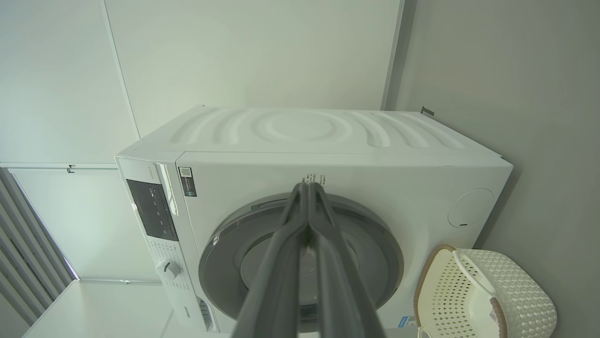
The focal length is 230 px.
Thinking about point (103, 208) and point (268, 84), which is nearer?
point (268, 84)

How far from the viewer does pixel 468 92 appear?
1.954 ft

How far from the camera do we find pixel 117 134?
1.11 m

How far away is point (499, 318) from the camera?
1.106 ft

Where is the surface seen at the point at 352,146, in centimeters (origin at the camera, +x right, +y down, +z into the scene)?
(10.8, -4.2, 47.3)

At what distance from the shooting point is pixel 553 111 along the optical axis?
394 millimetres

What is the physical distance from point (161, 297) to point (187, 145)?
1.55 meters

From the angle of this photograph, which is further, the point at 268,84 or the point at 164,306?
the point at 164,306

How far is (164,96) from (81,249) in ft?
4.16

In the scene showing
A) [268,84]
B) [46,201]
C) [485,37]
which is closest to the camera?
[485,37]

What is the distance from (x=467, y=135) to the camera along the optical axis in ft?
1.97

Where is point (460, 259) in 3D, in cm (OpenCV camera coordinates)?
(30.1, 17.3, 42.6)

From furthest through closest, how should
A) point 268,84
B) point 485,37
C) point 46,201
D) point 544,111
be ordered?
1. point 46,201
2. point 268,84
3. point 485,37
4. point 544,111

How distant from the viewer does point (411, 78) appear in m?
0.88

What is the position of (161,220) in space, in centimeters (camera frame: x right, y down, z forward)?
(-27.9, 11.0, 47.3)

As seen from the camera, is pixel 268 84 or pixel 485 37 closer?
pixel 485 37

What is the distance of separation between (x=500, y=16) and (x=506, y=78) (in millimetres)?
146

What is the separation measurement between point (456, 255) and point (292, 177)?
1.133 feet

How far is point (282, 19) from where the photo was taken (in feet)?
2.85

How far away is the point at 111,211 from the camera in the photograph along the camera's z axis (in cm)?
131.9

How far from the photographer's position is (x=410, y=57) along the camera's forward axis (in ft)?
2.92

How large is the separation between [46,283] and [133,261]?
55.8cm

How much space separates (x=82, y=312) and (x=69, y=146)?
107.7cm
